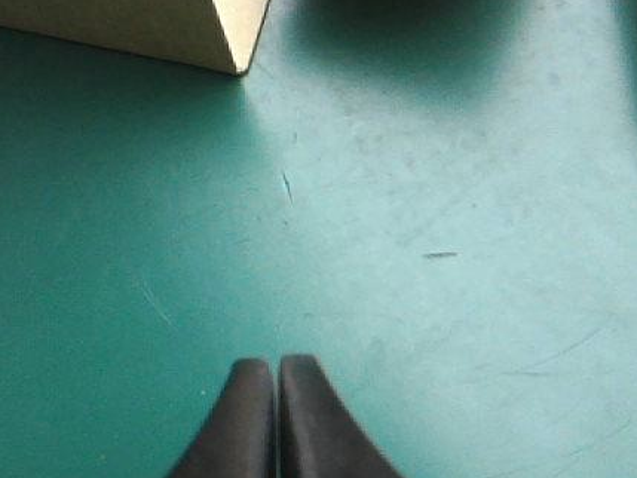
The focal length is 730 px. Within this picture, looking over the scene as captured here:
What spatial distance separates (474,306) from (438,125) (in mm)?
57

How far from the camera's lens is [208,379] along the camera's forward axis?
0.704ft

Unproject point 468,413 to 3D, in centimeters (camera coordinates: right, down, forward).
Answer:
(4.1, 4.8, 20.7)

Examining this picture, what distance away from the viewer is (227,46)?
0.721ft

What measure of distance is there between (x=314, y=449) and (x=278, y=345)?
128 mm

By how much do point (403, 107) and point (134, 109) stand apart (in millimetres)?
87

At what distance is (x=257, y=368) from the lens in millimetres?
111

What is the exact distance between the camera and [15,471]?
0.697ft

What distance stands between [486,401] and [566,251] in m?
0.05

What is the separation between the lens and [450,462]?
0.671 feet

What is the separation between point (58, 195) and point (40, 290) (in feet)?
0.10

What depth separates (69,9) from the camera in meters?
0.22

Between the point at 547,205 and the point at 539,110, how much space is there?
3.0 cm

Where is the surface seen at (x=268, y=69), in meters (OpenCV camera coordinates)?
(-0.016, -0.056, 0.238)

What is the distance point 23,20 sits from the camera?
239mm

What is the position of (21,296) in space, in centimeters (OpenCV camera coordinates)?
(-9.3, 1.8, 22.6)

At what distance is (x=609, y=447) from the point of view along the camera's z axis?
0.20m

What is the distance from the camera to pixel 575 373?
0.682ft
